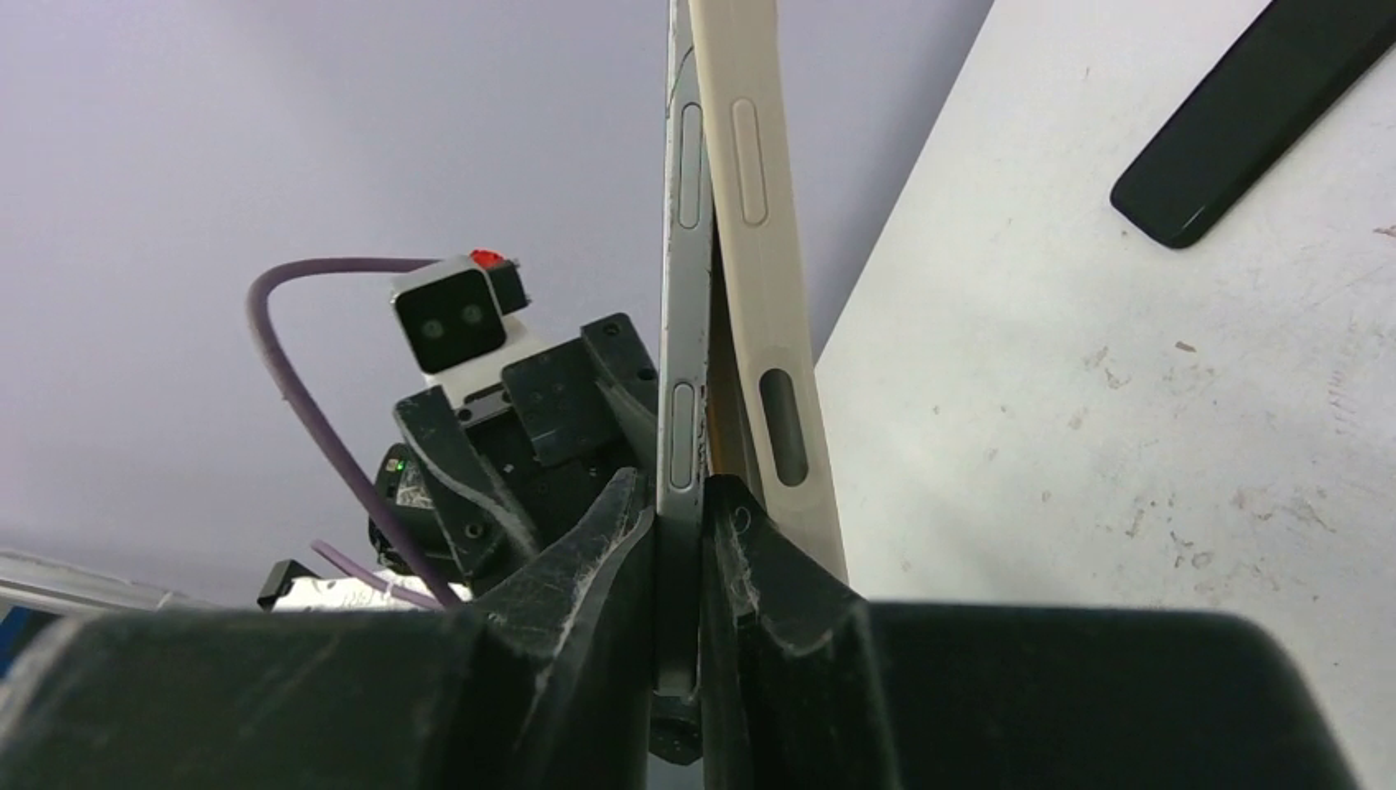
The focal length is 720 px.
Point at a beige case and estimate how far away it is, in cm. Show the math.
Location: (739, 193)
Edge pixels: (728, 295), (803, 285)
Apparent size = √((803 - 728)² + (295 - 285)²) = 76 px
Actual size ≈ 1.2 cm
Distance = focal length × actual size / apparent size = 720 × 1.2 / 76 = 11.4 cm
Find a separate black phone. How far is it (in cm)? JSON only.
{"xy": [1311, 41], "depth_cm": 35.0}
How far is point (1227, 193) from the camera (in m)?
0.368
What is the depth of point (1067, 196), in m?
0.491
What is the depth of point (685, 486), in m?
0.116
